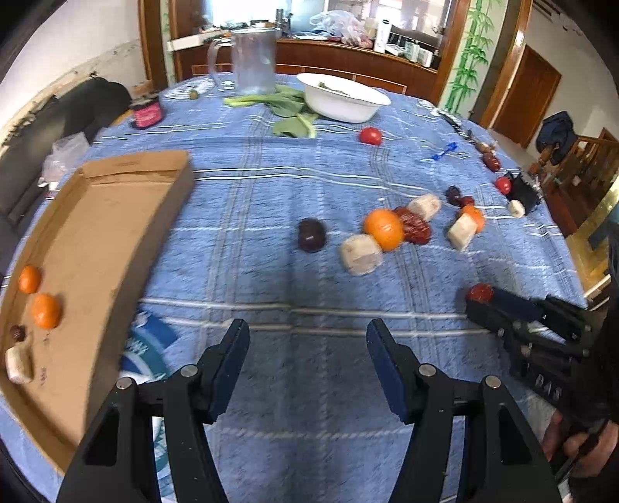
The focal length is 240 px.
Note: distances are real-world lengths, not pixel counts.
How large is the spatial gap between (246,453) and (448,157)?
1.465 feet

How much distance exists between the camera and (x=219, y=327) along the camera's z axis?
0.491ft

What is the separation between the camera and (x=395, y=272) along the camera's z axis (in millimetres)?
186

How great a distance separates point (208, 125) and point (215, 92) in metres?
0.18

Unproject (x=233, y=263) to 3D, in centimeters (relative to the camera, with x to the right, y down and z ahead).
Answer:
(-5.8, 0.2, 17.7)

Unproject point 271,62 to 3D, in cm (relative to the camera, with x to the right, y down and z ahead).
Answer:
(-6.5, -34.5, 30.5)

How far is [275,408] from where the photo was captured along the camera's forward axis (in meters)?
0.12

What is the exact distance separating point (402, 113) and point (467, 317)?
1.352 ft

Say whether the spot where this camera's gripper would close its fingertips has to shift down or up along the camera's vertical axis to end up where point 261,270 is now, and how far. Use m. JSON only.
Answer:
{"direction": "up", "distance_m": 0.028}

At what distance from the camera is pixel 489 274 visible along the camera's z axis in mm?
196

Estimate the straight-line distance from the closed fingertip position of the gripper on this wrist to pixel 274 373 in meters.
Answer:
0.04

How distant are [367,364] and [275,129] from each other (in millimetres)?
301

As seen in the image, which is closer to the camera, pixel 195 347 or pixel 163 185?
pixel 195 347

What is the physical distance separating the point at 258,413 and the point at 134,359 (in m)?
0.10

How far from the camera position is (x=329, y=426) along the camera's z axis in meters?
0.12

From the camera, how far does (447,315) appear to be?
6.65 inches

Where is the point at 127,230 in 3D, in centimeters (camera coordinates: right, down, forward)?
(-17.7, -2.9, 18.2)

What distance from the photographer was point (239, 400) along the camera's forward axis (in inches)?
4.91

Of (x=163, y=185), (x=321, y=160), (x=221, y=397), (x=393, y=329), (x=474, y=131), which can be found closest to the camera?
(x=221, y=397)

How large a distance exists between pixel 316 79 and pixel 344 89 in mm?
55

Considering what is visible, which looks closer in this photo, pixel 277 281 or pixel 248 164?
pixel 277 281

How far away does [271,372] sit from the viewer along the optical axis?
13.7 centimetres

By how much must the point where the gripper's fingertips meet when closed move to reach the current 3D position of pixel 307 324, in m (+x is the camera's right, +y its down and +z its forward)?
(-0.001, 0.009, 0.027)

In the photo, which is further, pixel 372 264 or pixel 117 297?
pixel 372 264

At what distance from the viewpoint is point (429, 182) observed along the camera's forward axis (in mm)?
268

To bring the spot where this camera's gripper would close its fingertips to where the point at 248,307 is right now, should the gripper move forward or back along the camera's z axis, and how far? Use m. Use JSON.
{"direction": "forward", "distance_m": 0.029}

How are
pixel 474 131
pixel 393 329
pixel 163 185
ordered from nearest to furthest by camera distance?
pixel 393 329 → pixel 163 185 → pixel 474 131
